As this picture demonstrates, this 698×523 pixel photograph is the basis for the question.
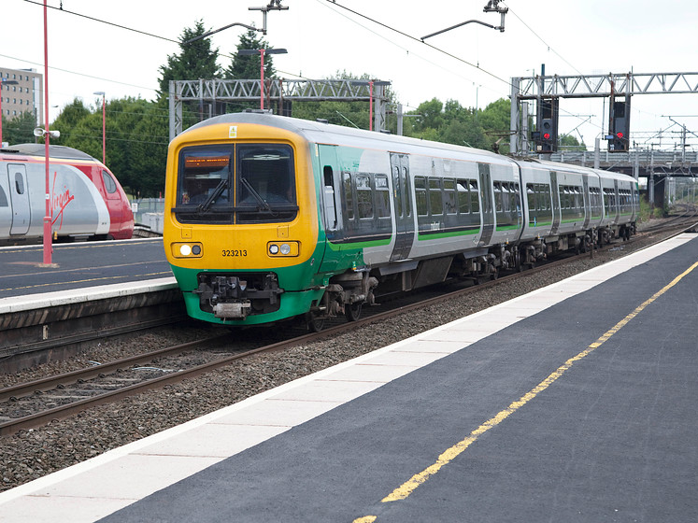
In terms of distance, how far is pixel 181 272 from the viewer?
14.2m

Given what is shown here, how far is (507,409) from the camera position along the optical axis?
8.59 m

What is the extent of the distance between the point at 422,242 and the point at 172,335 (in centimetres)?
584

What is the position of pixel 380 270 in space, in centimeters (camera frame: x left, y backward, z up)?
(-59, -1718, -17)

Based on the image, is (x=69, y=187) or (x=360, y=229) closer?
(x=360, y=229)

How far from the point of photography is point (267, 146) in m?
13.8

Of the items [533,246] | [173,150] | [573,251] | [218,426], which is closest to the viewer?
[218,426]

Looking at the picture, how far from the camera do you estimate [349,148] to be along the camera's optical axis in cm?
1539

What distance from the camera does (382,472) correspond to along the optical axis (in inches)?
258

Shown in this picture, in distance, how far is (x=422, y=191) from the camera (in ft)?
61.8

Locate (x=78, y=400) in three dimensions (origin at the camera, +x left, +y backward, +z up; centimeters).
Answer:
(308, -1045, -158)

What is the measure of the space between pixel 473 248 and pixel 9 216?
1423cm

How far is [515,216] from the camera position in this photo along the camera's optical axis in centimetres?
2641

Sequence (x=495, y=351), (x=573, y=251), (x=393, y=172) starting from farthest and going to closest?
(x=573, y=251) → (x=393, y=172) → (x=495, y=351)

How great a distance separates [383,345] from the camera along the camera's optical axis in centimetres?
1455

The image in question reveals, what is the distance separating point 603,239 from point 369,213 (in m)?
28.1

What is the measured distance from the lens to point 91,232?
104 feet

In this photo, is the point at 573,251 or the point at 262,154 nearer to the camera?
the point at 262,154

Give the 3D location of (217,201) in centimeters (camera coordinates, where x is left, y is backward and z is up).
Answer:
(201, -1399, 92)

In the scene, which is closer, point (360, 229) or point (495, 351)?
point (495, 351)

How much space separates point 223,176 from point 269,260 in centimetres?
152

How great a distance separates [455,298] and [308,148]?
8.18 m

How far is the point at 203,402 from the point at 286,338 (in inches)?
193
